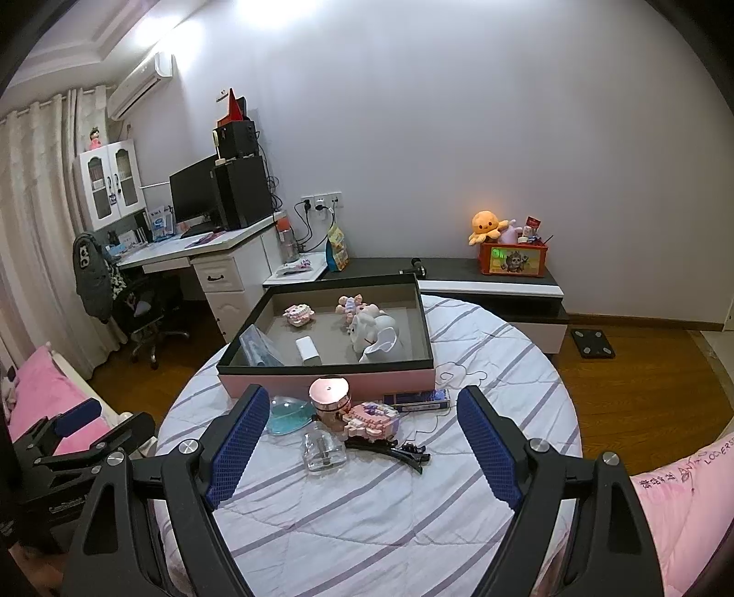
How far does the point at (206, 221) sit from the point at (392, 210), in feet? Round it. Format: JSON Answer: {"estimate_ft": 4}
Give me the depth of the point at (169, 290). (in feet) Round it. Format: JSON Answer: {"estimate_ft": 6}
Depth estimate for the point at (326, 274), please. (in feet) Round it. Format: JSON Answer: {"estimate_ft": 5}
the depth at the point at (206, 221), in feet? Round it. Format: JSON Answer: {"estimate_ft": 5}
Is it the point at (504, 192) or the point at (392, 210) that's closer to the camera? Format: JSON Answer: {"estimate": "point at (504, 192)"}
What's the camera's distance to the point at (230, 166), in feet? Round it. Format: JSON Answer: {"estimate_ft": 4}
